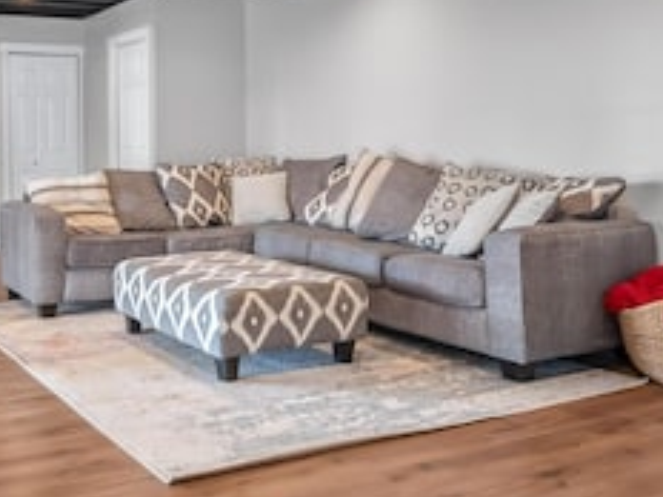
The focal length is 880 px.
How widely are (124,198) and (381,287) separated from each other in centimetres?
195

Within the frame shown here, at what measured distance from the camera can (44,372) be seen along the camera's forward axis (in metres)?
3.73

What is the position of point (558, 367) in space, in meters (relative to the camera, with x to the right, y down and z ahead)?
(0.98, 0.51, 4.20)

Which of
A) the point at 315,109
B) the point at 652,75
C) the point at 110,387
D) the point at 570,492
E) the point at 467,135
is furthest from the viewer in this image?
the point at 315,109

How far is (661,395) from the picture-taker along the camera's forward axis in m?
3.80

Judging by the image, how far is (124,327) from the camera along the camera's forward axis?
4616mm

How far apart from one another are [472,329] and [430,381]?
1.11ft

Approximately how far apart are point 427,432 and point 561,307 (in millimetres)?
1031

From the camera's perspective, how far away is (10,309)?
5085 mm

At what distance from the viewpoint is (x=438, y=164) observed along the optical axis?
5472 millimetres

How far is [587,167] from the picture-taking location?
4630 millimetres

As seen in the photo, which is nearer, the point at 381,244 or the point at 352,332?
the point at 352,332

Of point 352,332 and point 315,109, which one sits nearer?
point 352,332

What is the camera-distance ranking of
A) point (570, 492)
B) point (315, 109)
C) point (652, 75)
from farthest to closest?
1. point (315, 109)
2. point (652, 75)
3. point (570, 492)

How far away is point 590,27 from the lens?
453 cm

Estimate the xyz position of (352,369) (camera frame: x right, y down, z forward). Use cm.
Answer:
(7, 51, 394)

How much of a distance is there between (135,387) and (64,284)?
5.26ft

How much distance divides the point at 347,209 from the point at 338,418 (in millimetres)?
2278

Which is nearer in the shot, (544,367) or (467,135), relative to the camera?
(544,367)

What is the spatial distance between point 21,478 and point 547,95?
3.35 meters

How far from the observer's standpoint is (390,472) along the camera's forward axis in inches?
111

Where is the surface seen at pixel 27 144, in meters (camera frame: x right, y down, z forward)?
(-2.93, -0.99, 8.01)

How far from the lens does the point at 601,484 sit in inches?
111
